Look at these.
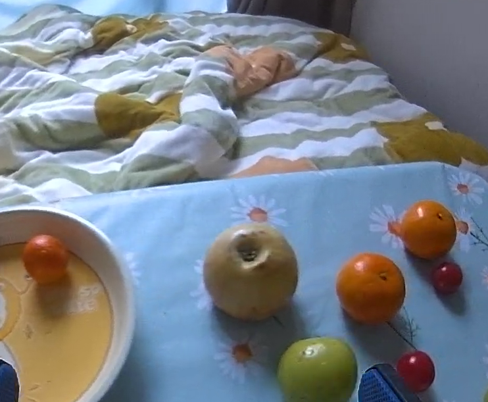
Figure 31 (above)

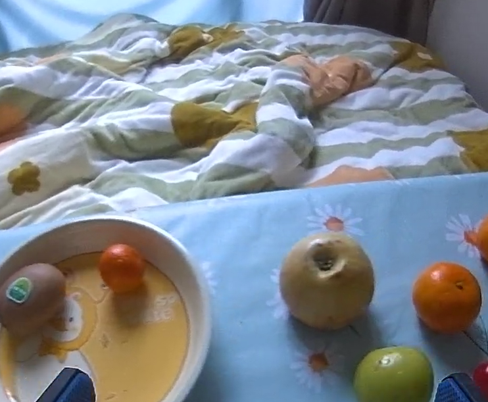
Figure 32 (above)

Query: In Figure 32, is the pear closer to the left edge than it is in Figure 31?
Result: No.
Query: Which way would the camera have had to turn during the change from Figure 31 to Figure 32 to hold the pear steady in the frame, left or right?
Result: Right.
